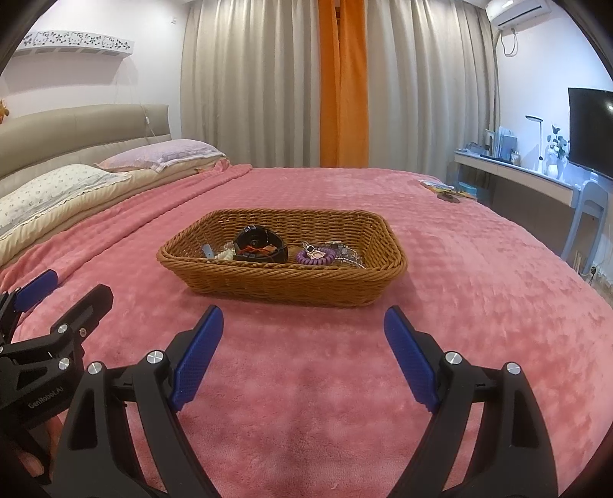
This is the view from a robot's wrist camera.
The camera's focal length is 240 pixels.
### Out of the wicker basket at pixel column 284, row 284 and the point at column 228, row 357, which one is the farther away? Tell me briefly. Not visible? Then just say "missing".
The wicker basket at pixel column 284, row 284, by depth.

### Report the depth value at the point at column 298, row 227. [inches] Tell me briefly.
Estimated at 15.0 inches.

